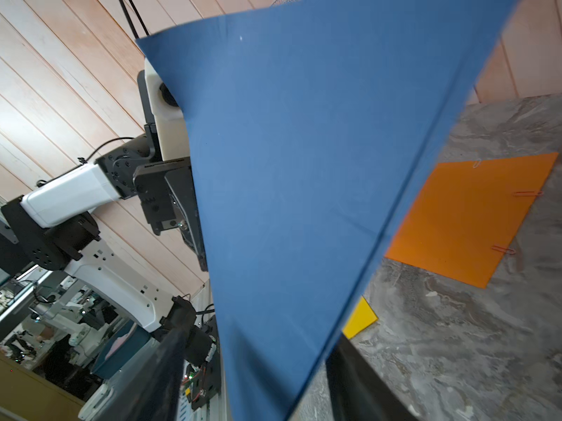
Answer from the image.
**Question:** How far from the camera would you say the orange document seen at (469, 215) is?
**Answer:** Roughly 37.5 centimeters.

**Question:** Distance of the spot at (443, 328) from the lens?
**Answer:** The camera is 29.7 centimeters from the spot at (443, 328).

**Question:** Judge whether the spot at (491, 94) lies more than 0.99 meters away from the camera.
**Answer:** No

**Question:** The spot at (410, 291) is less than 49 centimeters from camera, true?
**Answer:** Yes

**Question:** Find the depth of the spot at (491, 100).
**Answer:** 51.8 centimeters or so.

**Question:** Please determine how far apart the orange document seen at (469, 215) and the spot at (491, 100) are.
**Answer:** That's roughly 29.5 centimeters.

